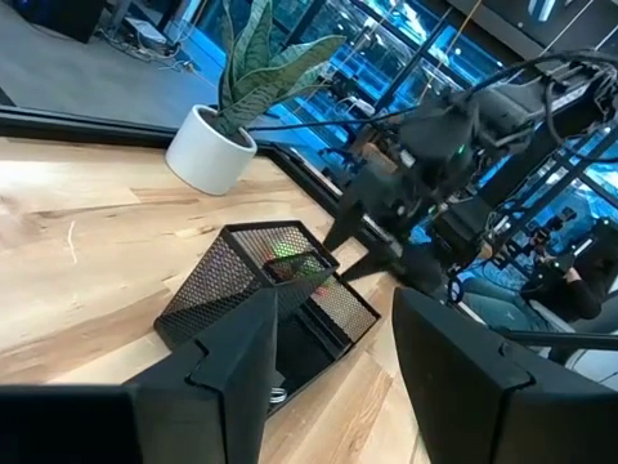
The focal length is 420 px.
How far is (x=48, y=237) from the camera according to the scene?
30.6cm

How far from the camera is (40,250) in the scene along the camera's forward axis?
0.293 m

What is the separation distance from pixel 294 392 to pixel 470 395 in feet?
0.967

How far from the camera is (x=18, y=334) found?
235 mm

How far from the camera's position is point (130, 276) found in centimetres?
33.0

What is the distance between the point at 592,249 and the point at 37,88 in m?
3.297

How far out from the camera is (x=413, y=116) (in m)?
0.416

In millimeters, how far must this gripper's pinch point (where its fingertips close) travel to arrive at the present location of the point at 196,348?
47

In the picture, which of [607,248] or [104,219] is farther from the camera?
[607,248]

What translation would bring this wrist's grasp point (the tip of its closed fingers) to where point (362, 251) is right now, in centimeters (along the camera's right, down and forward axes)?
(8.6, 1.5, 63.1)

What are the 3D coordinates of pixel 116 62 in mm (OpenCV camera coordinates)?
(-1586, -1393, 3386)

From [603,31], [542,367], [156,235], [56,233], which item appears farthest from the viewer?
[603,31]

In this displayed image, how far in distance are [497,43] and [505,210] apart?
357.8 centimetres

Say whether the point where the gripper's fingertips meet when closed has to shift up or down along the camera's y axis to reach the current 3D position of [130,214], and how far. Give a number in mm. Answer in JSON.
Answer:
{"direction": "up", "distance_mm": 37}

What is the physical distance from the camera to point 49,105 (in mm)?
2197

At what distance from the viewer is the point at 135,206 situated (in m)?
0.408

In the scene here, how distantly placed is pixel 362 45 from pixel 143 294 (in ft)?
13.717

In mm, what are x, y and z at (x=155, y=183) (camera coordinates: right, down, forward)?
(-174, -54, 466)

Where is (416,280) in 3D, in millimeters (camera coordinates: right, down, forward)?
(189, 85, 739)

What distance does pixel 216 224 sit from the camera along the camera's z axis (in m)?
0.486

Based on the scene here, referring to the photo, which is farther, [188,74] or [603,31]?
[188,74]

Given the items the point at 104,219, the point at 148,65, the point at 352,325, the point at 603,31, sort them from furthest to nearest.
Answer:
the point at 148,65 → the point at 603,31 → the point at 352,325 → the point at 104,219

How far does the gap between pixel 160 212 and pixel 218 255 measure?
0.615 feet

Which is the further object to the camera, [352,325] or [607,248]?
[607,248]

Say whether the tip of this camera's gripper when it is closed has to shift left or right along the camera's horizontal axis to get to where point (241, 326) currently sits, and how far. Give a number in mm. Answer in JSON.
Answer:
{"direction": "left", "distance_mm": 21}

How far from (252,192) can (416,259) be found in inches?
12.42

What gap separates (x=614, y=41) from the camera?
3.346m
